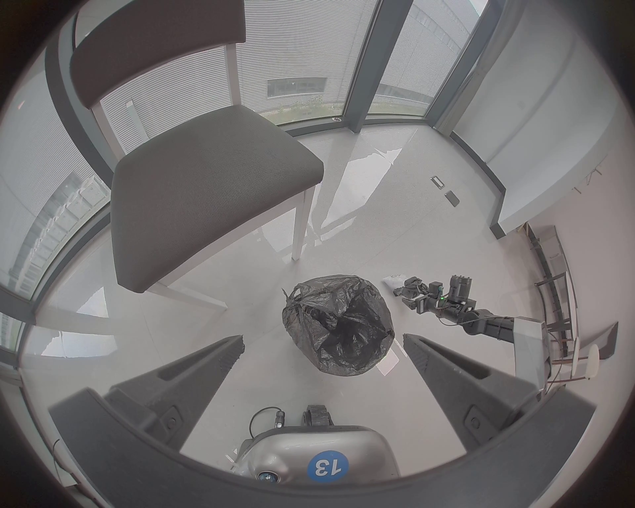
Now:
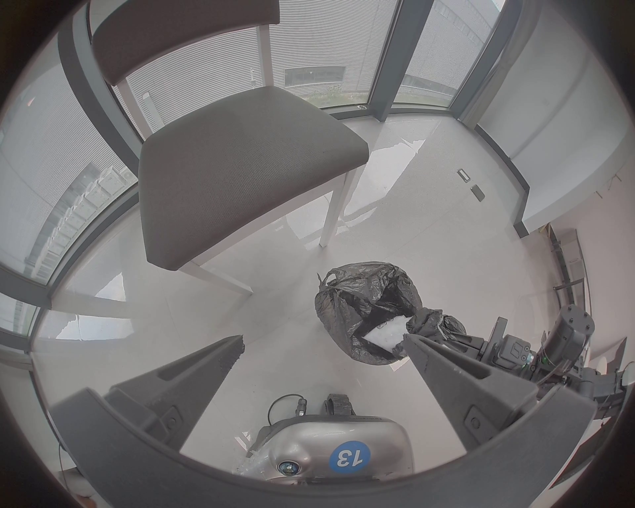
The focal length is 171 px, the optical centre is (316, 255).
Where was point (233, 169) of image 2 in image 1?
[191, 196]
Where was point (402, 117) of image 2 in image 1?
[378, 128]
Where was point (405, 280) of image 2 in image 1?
[370, 292]
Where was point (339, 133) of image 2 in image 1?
[293, 153]
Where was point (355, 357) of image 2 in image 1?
[323, 369]
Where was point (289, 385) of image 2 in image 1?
[268, 398]
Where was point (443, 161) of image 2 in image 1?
[417, 170]
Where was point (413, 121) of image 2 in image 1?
[388, 132]
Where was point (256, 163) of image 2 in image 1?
[212, 190]
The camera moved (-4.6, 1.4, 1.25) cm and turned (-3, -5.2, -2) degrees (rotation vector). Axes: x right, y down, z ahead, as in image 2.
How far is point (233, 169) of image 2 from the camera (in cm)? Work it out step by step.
Same point in image 1: (191, 196)
Lens distortion: too large to triangulate
Depth: about 20.2 cm
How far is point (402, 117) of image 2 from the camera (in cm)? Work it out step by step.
Same point in image 1: (378, 128)
Lens distortion: too large to triangulate
Depth: about 111.5 cm
